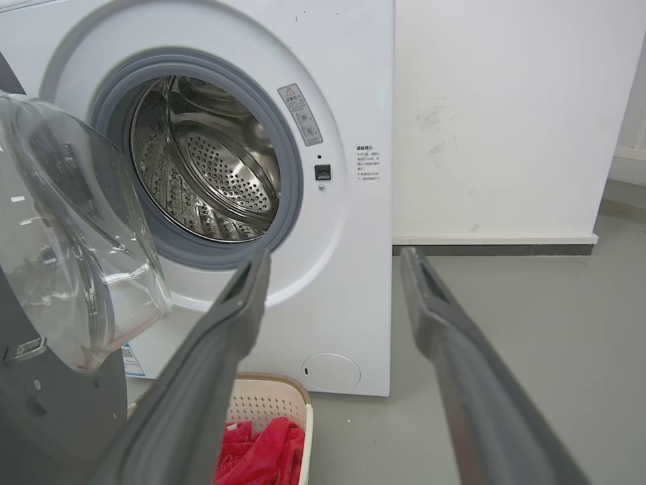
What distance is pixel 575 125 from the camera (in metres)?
0.91

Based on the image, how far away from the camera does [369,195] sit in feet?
1.51

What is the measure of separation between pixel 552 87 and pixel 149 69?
0.97 metres

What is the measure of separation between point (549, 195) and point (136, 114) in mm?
1104

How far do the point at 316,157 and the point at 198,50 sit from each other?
7.92 inches

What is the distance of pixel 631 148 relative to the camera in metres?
1.29

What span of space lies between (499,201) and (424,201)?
0.23 metres

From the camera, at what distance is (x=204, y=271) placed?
0.59 metres

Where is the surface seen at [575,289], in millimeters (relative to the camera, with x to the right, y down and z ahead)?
(730, 135, 937)

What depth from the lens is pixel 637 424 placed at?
0.58 m

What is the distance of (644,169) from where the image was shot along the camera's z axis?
4.325 feet

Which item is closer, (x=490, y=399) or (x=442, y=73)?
(x=490, y=399)

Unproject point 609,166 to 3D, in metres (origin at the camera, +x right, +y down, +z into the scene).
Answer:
(0.841, -0.225, 0.939)

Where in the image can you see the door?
(2, 269)

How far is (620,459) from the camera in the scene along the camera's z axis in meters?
0.54

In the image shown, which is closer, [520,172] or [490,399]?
[490,399]

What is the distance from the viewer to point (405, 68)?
35.55 inches

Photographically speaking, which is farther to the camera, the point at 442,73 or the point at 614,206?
the point at 614,206
